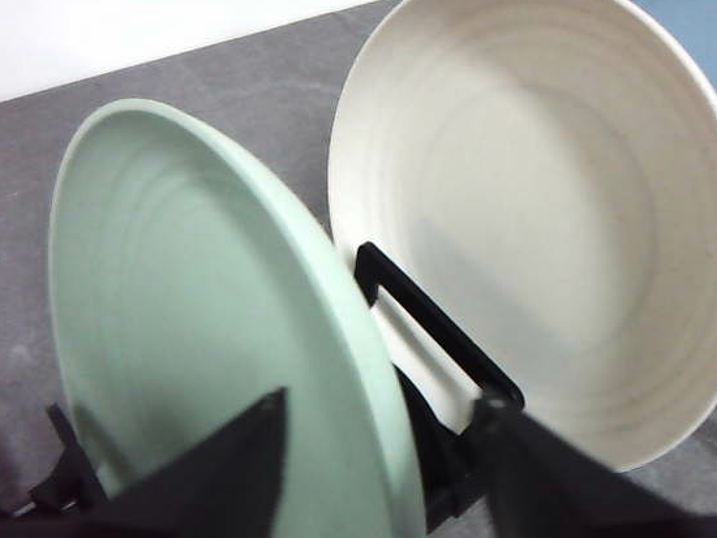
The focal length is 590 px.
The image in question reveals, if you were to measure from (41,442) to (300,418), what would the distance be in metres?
0.19

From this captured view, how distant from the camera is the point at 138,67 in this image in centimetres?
51.8

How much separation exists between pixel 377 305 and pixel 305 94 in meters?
0.27

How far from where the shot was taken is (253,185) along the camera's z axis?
148 millimetres

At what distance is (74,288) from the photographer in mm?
242

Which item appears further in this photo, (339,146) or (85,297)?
(339,146)

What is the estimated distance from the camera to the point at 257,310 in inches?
7.34

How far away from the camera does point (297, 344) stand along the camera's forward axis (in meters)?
0.17

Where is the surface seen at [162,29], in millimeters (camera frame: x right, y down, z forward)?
(-163, -200, 510)

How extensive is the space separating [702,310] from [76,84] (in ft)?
1.60

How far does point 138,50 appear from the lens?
20.11 inches

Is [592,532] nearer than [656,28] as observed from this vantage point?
Yes

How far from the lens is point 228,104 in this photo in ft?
1.61

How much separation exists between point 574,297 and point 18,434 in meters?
0.28

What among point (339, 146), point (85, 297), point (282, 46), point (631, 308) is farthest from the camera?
point (282, 46)

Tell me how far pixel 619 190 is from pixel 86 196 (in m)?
0.19

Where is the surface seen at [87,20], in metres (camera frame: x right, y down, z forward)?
(-0.206, -0.190, 0.467)

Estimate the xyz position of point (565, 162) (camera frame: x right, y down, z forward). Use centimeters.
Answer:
(7.9, -4.1, 22.4)

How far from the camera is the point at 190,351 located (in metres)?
0.21

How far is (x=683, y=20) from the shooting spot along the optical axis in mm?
319

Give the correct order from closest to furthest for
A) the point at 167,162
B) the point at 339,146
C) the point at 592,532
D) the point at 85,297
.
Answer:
the point at 592,532 < the point at 167,162 < the point at 85,297 < the point at 339,146

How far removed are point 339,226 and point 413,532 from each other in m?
0.19

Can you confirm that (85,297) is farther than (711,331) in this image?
Yes
